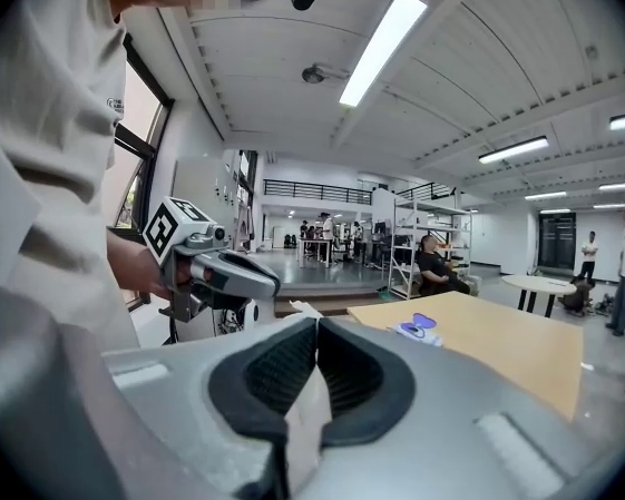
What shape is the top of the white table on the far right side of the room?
Round or oval

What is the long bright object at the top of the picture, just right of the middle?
It is a ceiling light.

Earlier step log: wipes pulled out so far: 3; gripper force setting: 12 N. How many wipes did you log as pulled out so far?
3 wipes

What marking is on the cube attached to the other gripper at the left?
It has a black-and-white square marker pattern, like a fiducial tag.

What's the range from the camera to the spot seen at <417, 332>, in meters?
0.588 m

